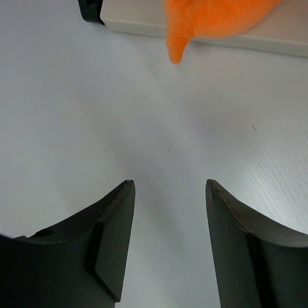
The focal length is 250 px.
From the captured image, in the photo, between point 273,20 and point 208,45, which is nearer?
point 273,20

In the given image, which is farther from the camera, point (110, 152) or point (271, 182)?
point (110, 152)

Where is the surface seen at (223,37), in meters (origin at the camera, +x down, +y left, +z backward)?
(-0.089, -0.053, -0.188)

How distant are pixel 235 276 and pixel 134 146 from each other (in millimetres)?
201

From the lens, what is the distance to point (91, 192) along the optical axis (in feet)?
0.94

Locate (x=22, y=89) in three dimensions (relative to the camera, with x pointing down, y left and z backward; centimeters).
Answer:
(-7.8, 15.7, -30.7)

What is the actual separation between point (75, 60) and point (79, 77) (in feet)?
0.07

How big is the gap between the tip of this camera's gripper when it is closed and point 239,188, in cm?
11.5

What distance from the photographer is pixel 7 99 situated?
31.4 cm

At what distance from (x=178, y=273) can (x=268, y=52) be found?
0.23m

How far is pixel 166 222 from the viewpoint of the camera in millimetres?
260

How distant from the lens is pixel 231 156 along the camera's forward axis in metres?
0.24

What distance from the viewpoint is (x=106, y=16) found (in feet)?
0.80

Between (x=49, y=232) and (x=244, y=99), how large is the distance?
0.684 ft

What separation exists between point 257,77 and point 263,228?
190mm

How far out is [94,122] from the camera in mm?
280

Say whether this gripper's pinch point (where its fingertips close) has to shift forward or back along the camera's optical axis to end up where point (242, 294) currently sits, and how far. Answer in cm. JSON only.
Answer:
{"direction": "back", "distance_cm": 7.5}

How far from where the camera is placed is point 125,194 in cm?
12.1

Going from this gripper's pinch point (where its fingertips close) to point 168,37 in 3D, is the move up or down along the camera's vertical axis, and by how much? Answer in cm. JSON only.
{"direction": "up", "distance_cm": 10.9}

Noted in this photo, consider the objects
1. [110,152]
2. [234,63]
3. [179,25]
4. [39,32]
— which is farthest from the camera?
[39,32]

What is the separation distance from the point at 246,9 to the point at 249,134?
0.11 meters

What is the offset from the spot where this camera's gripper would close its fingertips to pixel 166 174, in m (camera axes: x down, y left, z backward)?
(0.001, -0.004, -0.109)

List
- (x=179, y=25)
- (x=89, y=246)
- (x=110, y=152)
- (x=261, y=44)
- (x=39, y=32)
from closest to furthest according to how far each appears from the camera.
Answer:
(x=89, y=246)
(x=179, y=25)
(x=261, y=44)
(x=110, y=152)
(x=39, y=32)

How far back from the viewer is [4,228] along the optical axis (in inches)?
12.83

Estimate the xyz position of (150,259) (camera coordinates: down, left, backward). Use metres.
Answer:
(0.113, 0.004, -0.268)

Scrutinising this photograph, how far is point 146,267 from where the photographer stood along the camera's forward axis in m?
0.27

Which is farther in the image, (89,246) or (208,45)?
(208,45)
